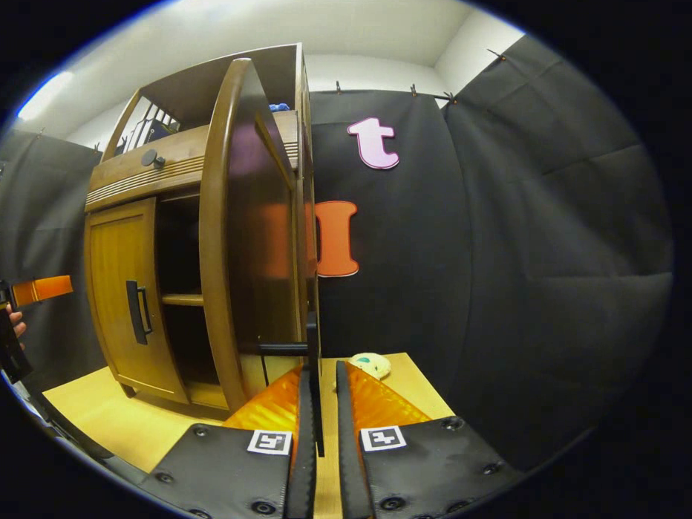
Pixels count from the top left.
At what distance from the camera does the spot at pixel column 125, row 335 appear? 33.6cm.
So how far away from us is the spot at pixel column 399, row 305 in this picture? 93.7cm.
Compare the depth of the spot at pixel column 431, row 283 and the spot at pixel column 119, row 209; which is closer to the camera? The spot at pixel column 119, row 209.
